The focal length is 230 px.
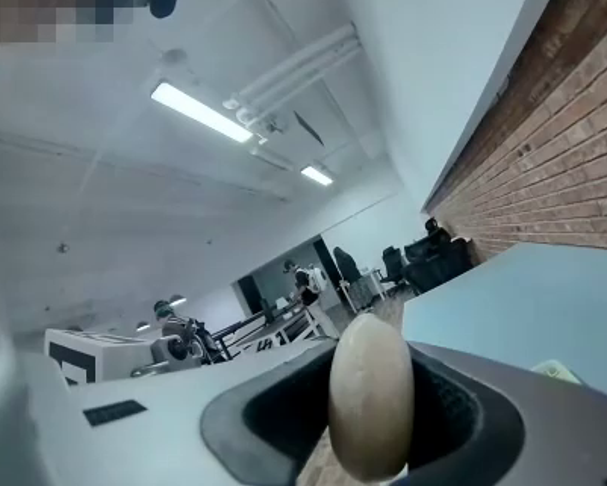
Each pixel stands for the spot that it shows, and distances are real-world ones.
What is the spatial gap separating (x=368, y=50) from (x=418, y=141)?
886mm

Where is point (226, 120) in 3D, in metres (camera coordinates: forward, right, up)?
(2.119, -0.806, 1.172)

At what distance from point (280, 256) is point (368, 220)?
2.268 m

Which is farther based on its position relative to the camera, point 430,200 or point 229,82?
point 430,200

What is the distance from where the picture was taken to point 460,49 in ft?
1.479

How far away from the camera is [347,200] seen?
199.41 inches

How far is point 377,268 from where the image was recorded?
4.899m

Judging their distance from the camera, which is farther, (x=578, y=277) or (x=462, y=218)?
(x=462, y=218)

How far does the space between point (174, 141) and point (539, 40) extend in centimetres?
338.9

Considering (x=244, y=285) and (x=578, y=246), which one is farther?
(x=244, y=285)

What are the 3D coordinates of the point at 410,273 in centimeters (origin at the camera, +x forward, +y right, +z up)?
(147.5, 74.2, -22.5)

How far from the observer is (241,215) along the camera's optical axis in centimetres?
592.7

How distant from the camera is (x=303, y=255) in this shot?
566.1 cm

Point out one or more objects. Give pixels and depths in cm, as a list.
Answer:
- soap (371, 398): 7.5 cm

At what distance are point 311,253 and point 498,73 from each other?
17.199ft

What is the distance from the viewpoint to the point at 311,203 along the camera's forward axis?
545.7cm

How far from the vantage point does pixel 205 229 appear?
547.8 centimetres

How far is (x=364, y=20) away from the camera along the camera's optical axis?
110.2 centimetres
